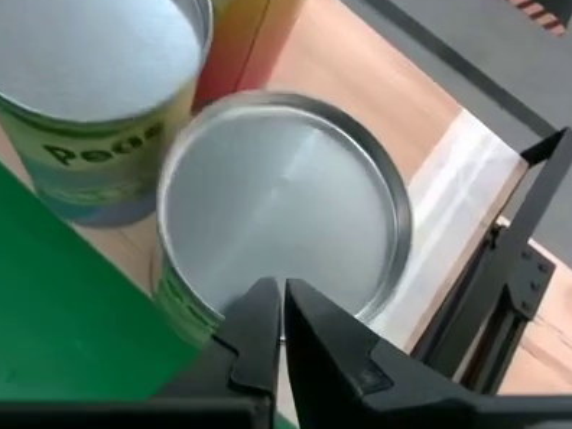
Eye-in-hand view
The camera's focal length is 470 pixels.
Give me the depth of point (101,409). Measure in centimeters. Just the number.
3
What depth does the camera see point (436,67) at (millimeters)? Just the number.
1709
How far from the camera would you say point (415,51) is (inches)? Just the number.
67
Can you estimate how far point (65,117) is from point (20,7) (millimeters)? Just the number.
33
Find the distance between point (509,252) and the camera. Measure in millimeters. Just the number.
227
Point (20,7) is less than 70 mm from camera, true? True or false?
False
